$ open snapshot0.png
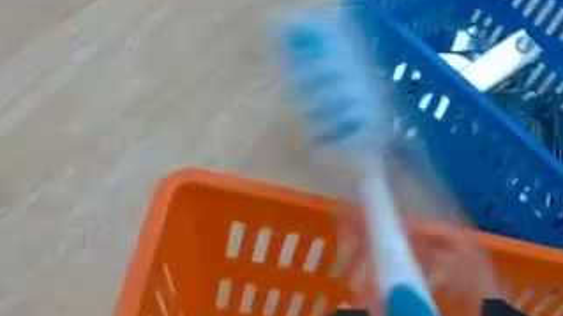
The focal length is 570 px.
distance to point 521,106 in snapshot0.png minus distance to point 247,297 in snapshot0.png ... 82 millimetres
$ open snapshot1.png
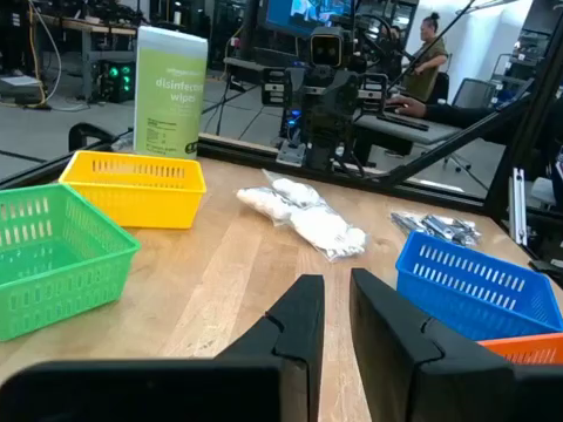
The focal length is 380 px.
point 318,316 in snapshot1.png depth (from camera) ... 76 millimetres
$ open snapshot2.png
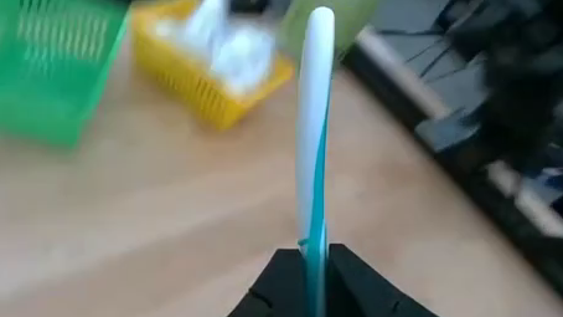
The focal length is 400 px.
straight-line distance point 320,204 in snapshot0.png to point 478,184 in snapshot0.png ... 81 millimetres
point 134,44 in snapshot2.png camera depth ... 413 millimetres
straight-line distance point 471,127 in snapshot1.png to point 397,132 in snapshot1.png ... 397 millimetres
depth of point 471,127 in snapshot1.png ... 686 millimetres
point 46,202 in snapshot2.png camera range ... 295 millimetres
